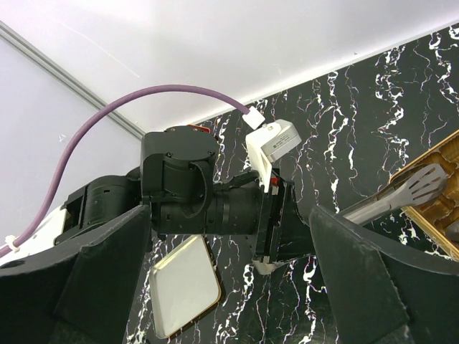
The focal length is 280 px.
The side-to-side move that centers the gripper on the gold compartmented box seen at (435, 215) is 12.0 in to the right.
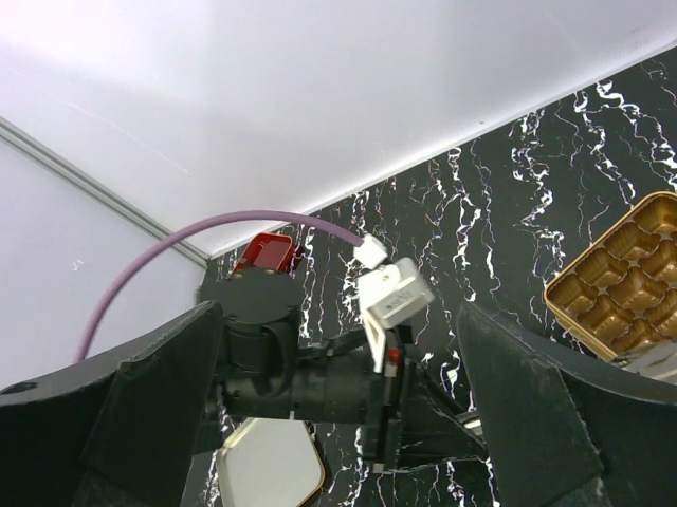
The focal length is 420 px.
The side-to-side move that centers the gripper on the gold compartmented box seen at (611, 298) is 12.0 in to the right.
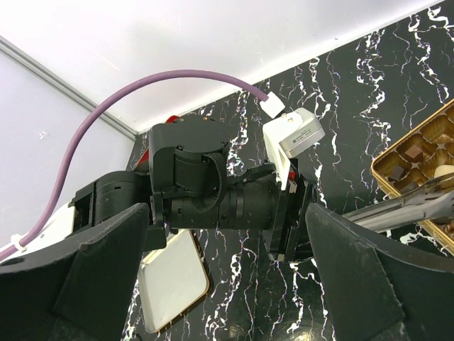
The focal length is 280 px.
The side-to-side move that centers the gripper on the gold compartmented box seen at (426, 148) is 12.0 in to the right.
